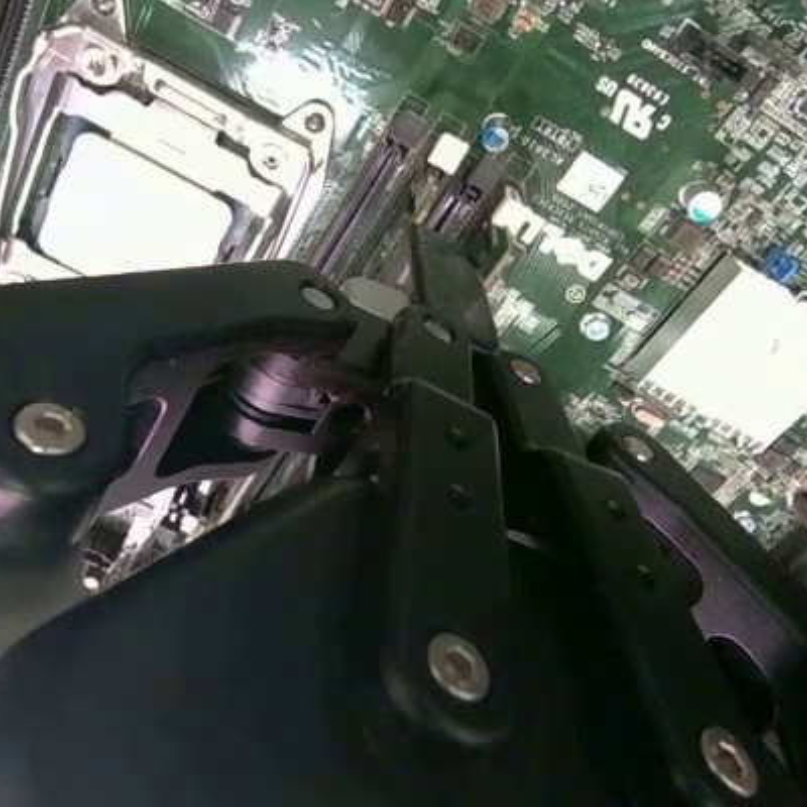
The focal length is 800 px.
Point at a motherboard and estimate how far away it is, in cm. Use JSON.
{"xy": [214, 49], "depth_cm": 19.0}
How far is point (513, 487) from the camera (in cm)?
11.1
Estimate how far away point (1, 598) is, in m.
0.067
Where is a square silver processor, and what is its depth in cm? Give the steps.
Pixel: (749, 352)
Opposite edges: (696, 415), (803, 296)
Size in the image = sqrt((803 - 696)^2 + (415 - 296)^2) = 160 px
True size: about 4.2 cm
Depth = focal length * true size / size in the image = 800 * 4.2 / 160 = 21.0 cm
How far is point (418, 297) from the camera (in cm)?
14.4
